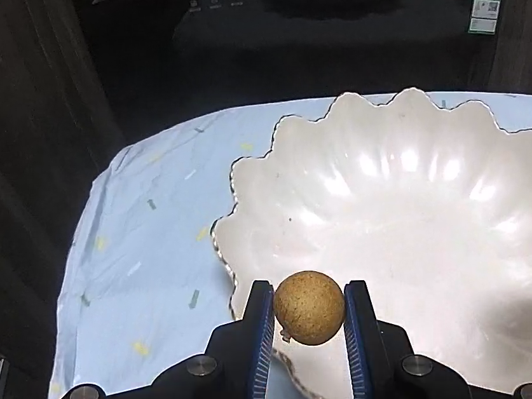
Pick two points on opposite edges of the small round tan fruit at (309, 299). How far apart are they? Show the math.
Real size ≈ 2.2 cm
Endpoints: (309, 270), (309, 345)
Size in the image = 345 - 270 = 75 px
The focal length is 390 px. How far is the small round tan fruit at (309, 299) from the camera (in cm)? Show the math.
Depth = focal length · real size / size in the image = 390 · 2.2 / 75 = 11.4 cm
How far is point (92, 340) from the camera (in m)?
0.254
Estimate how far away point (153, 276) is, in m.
0.296
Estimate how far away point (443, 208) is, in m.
0.327
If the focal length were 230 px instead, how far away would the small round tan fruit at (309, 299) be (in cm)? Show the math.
Depth = focal length · real size / size in the image = 230 · 2.2 / 75 = 6.7 cm
